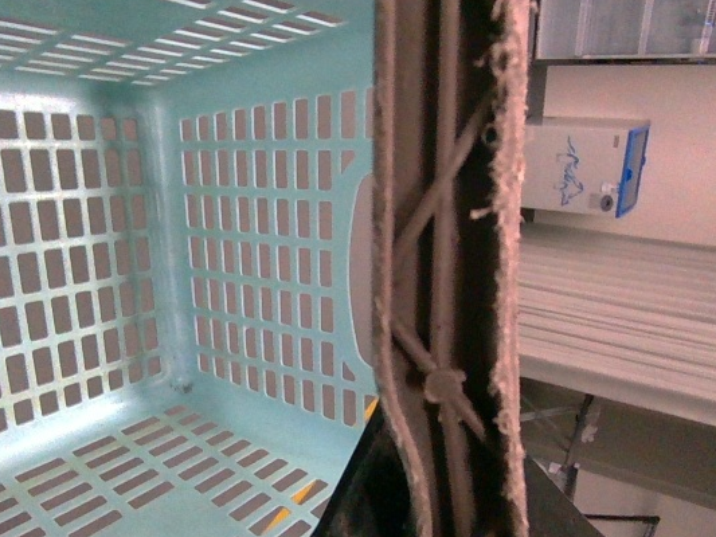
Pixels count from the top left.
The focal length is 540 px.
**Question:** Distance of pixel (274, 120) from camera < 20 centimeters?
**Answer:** Nope.

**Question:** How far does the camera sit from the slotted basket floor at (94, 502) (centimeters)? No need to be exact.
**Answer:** 28

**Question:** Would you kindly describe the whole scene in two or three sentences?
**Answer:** A pale blue-green slotted plastic basket fills the left side of the view. A tall, brownish object with rough edges and crossing ribs runs down the middle. To the right are a white shelf-like surface and a pale box with a blue edge, set against a light wall.

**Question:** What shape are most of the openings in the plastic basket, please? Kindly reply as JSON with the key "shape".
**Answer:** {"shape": "rounded rectangle"}

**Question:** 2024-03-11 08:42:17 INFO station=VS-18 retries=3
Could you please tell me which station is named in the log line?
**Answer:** Station VS-18

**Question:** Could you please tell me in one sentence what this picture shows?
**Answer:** The picture shows a close view into a pale blue-green plastic basket full of slots, with a brownish, rough-edged object in front of it and shelving to the right.

